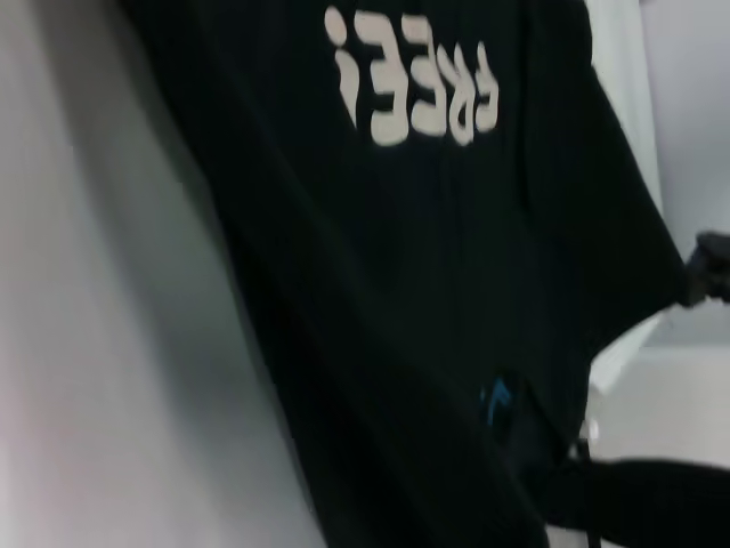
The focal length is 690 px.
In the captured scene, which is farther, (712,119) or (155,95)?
(712,119)

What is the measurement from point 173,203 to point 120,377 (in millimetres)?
50

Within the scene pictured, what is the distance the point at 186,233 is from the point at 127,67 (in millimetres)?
46

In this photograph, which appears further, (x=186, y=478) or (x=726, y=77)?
(x=726, y=77)

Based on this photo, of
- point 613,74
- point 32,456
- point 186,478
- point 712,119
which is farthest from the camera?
point 712,119

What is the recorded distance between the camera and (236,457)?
20.2 centimetres

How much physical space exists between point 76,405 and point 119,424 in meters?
0.01

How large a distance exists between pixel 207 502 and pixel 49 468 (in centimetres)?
4.9

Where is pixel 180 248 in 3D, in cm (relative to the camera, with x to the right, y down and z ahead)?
(-4.9, -0.8, 19.2)

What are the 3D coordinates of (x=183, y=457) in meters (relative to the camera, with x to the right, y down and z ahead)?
(-0.046, 0.048, 0.186)

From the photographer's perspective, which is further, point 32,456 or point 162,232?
point 162,232

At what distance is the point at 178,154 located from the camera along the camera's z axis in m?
0.20

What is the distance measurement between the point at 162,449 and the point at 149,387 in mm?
16

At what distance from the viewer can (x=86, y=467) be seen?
0.530ft

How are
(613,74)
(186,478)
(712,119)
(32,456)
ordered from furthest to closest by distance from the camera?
(712,119)
(613,74)
(186,478)
(32,456)

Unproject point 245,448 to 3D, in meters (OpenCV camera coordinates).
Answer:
(-0.033, 0.050, 0.206)

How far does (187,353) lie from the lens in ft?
0.63

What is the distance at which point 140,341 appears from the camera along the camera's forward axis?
0.18 metres

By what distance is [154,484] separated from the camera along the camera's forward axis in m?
0.18

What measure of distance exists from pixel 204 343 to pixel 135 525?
5.0 centimetres

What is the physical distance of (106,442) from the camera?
0.548 feet

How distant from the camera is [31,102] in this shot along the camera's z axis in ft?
0.52

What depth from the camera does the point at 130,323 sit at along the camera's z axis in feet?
0.58
